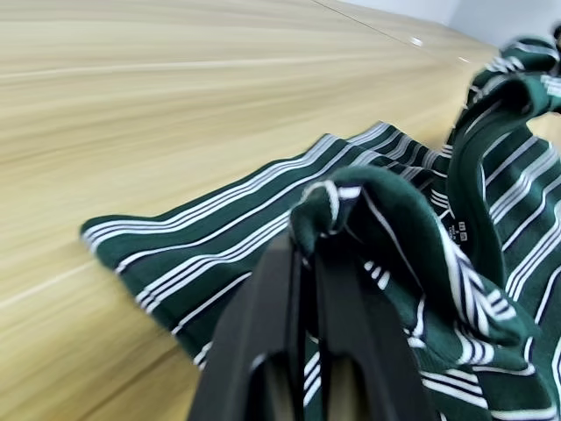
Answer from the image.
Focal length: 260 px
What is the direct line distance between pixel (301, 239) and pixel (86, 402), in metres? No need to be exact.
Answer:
About 0.10 metres.
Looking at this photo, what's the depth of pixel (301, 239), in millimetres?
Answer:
About 73 millimetres.
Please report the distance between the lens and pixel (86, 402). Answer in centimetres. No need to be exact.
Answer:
About 10 centimetres.
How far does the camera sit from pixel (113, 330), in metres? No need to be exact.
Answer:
About 0.11 metres.
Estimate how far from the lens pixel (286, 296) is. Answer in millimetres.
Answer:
About 63 millimetres.
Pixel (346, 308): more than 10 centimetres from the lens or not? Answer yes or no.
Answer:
No.
